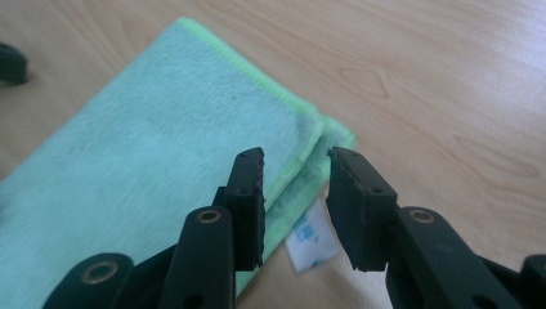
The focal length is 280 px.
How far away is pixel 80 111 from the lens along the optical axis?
6.33 inches

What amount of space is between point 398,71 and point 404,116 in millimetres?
30

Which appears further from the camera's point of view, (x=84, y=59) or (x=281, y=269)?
(x=84, y=59)

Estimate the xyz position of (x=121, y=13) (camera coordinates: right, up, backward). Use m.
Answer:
(-0.107, 0.101, -0.198)

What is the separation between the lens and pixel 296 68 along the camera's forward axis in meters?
0.16

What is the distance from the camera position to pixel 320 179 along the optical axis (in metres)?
0.11

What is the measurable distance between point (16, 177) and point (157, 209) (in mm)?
84

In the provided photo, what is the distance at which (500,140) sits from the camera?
132mm

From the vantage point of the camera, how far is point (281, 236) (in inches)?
4.63

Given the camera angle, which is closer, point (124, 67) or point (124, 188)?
point (124, 188)

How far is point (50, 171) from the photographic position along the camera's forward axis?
13.1cm

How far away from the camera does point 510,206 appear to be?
0.12 meters

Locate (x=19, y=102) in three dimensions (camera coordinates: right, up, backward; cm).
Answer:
(-15.4, 3.2, -17.0)

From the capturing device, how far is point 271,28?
17.8 cm

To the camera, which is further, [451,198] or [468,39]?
[468,39]

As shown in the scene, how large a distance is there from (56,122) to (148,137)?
80mm

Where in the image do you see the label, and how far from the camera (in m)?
(312, 240), 0.120 m

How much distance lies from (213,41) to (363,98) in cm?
8.5
